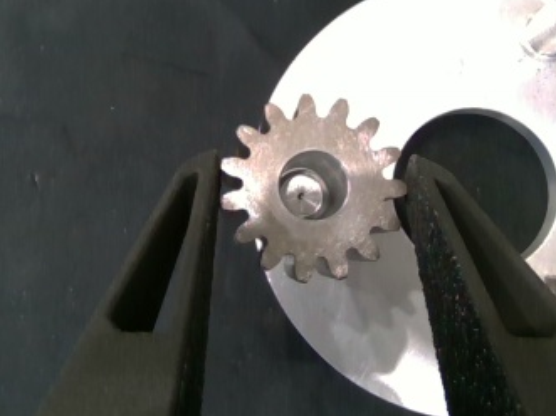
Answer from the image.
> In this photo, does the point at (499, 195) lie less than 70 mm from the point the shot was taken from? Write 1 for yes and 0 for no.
0
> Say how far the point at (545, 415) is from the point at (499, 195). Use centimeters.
about 11.5 cm
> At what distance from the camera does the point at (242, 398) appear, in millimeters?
about 171 mm
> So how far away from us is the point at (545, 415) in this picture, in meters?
about 0.068 m
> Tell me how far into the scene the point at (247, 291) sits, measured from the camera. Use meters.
about 0.173 m
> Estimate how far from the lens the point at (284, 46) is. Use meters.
about 0.176 m
